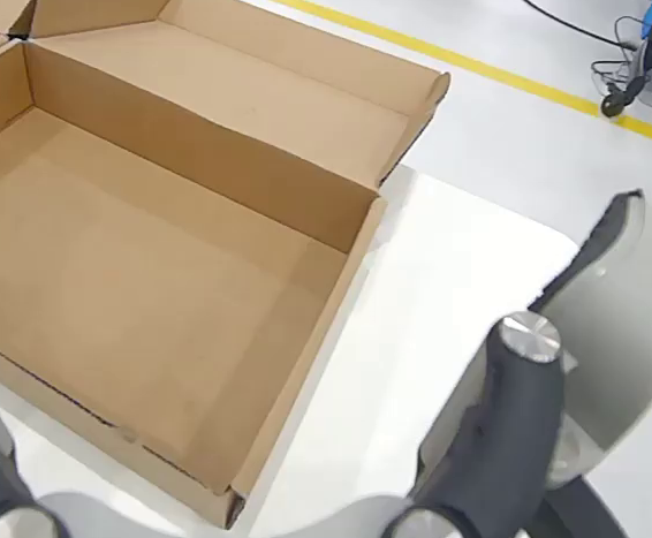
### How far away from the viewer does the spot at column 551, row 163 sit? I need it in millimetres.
1501

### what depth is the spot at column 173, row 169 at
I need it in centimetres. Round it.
44

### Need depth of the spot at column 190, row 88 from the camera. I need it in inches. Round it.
17

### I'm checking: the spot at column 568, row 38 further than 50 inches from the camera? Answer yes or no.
Yes

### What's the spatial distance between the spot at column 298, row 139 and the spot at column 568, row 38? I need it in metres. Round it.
1.90

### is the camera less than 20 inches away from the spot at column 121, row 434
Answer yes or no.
Yes

